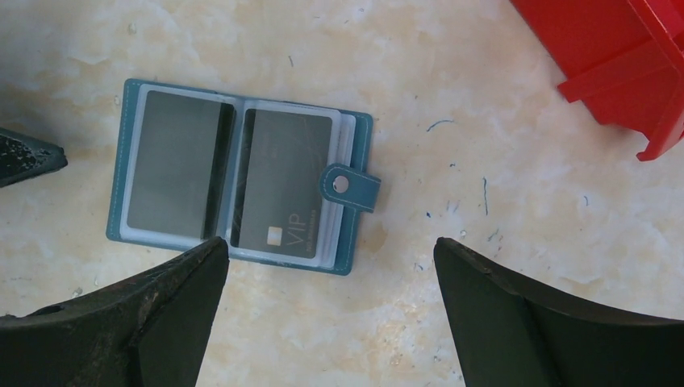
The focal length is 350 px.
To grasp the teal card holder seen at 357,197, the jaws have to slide right.
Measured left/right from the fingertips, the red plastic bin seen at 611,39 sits 14.0 cm to the right.
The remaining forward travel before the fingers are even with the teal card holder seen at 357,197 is 4.7 cm.
